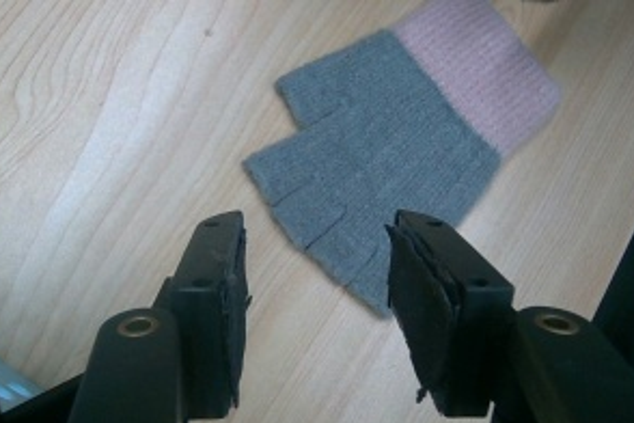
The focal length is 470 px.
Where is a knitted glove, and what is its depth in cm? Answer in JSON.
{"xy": [425, 102], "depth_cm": 23.4}
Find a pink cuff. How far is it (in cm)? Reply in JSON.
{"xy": [462, 44], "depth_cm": 24.5}
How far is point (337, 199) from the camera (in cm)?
21.7
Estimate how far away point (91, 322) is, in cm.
19.6
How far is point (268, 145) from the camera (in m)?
0.221
